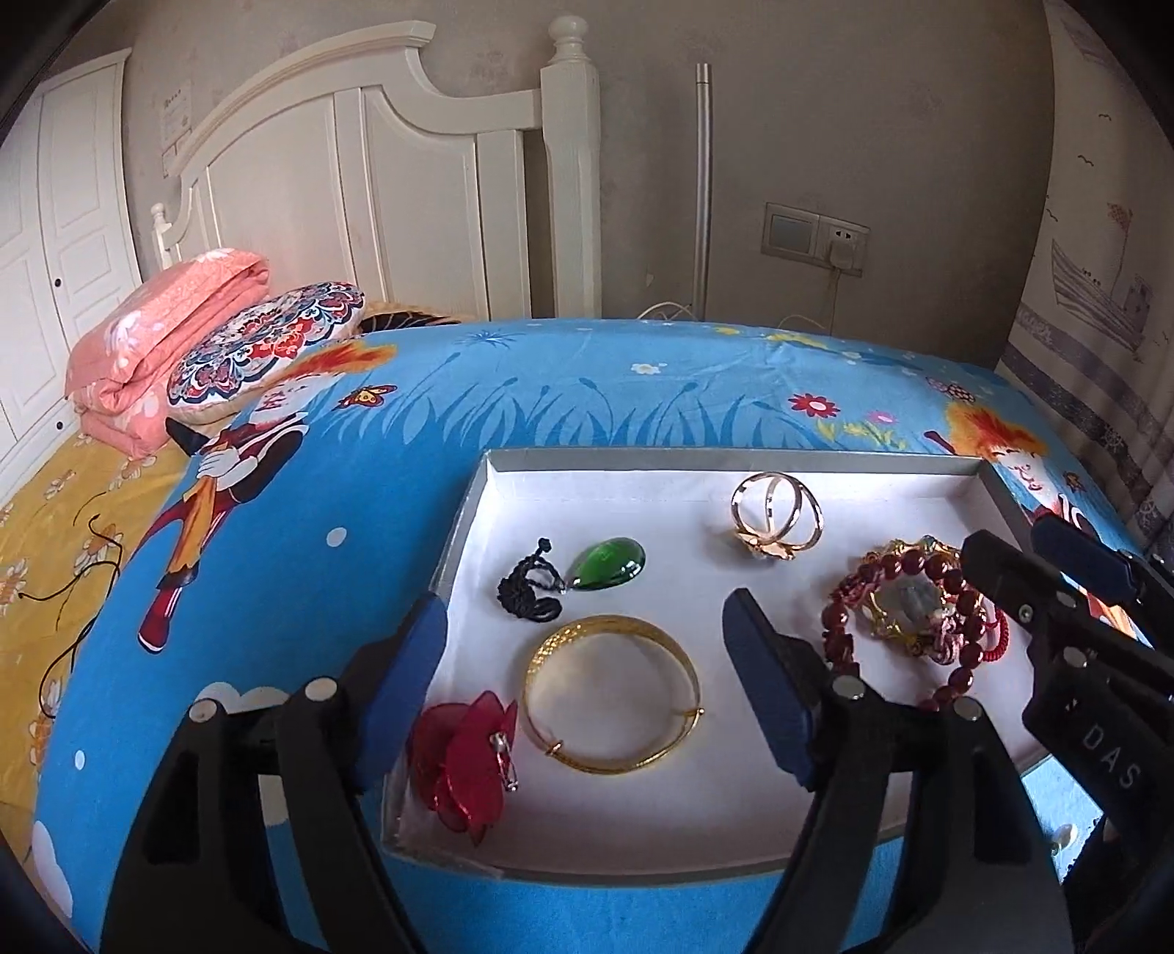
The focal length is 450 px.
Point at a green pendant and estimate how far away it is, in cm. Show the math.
Location: (613, 561)
Edges: (569, 577), (644, 552)
Span in the image = sqrt((644 - 569)^2 + (577 - 552)^2) = 79 px
Actual span ≈ 3.4 cm
Depth = focal length * actual span / span in the image = 450 * 3.4 / 79 = 19.4 cm
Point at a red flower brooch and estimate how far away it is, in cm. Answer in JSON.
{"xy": [458, 746], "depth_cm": 10.1}
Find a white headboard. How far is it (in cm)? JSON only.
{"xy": [340, 166], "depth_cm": 64.0}
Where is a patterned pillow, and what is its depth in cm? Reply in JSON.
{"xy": [254, 346], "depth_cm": 48.5}
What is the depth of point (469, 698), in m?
0.15
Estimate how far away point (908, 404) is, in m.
0.30
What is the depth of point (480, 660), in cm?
15.8
